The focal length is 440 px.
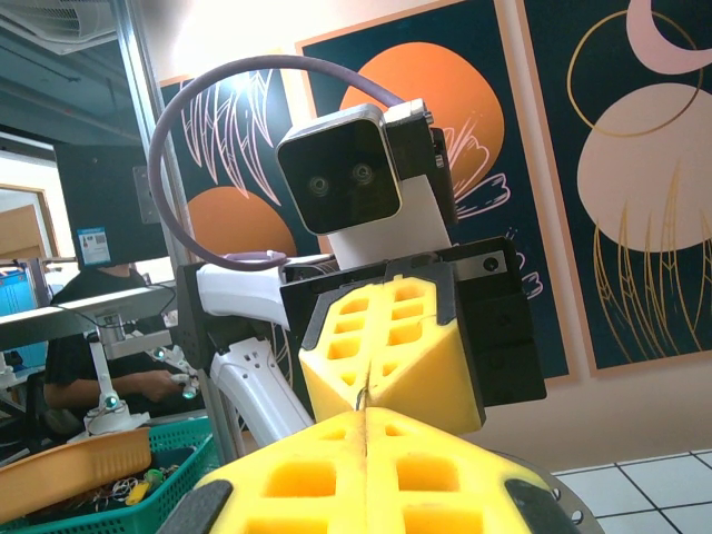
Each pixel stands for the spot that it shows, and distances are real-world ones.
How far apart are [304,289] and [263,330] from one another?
0.332 meters

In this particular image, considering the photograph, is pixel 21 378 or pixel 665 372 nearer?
pixel 665 372

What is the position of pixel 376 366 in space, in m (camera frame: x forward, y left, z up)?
(0.120, -0.006, -0.026)

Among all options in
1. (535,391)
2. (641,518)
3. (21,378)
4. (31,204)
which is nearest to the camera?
(535,391)

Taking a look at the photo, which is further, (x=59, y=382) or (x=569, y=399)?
(x=59, y=382)

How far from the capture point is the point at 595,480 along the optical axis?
1.950ft

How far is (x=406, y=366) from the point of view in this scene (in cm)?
11.5

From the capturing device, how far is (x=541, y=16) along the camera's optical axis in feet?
2.161

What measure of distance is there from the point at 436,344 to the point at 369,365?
0.019 m

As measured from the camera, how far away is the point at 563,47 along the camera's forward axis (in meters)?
0.659

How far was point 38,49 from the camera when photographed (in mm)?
3269

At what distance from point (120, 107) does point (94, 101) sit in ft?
0.703

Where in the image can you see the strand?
(363,398)

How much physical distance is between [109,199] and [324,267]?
2.112 feet

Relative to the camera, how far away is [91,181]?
805mm

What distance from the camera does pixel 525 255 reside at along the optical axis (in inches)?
27.25

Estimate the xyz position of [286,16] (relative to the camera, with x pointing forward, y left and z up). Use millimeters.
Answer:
(704, 112, 413)

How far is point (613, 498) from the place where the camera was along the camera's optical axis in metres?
0.550

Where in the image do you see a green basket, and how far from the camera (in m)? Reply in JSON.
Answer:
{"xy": [167, 500], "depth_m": 0.636}
